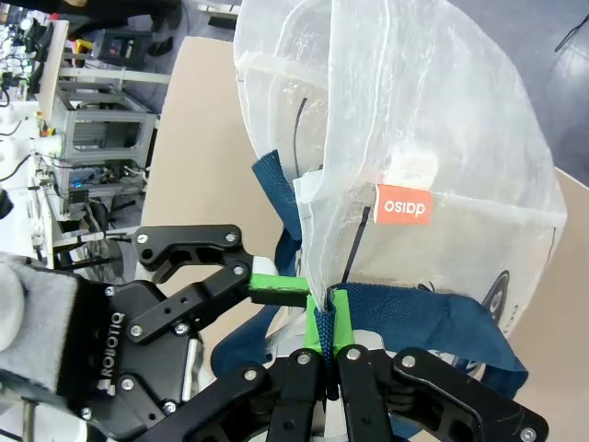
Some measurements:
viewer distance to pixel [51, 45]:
150.9 cm
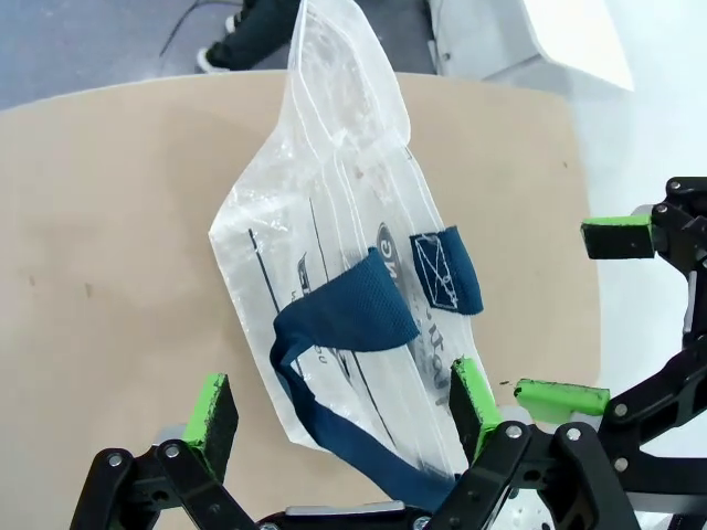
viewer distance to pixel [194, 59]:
119.9 cm
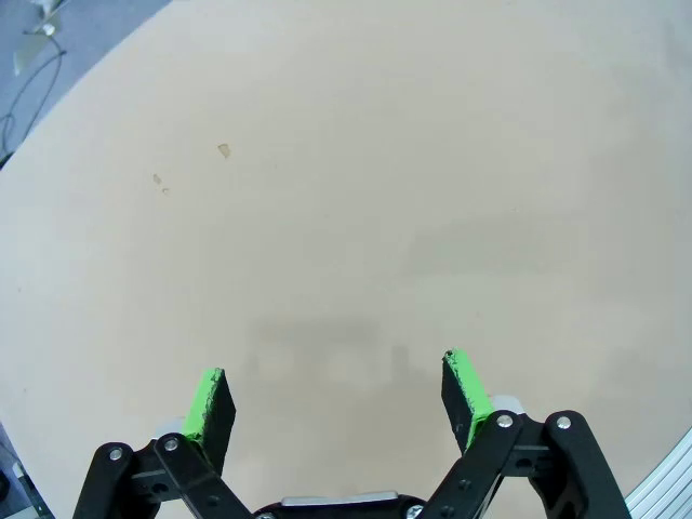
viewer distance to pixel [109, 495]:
6.9 cm
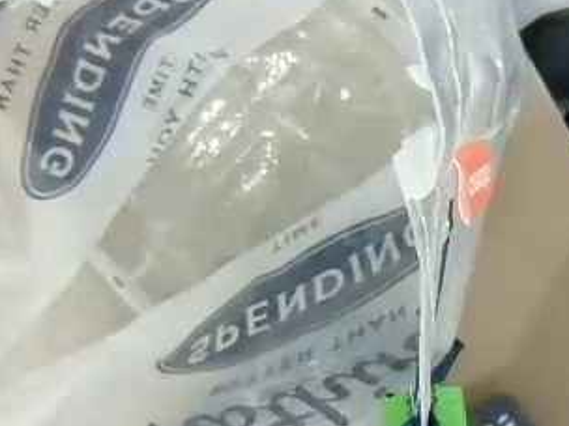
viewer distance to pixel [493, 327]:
41.0 cm
